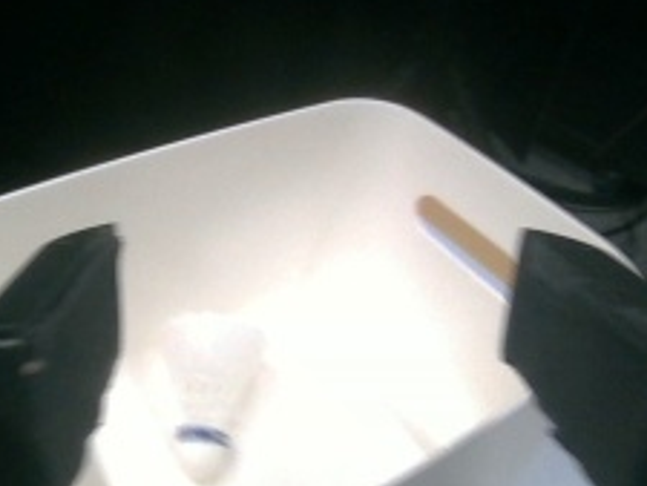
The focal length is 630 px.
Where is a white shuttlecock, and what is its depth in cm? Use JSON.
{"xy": [214, 343], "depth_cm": 34.5}
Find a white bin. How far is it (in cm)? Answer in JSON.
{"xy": [277, 219], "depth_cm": 36.1}
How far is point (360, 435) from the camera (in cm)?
34.6
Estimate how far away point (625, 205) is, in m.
1.510
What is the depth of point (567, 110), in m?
1.383
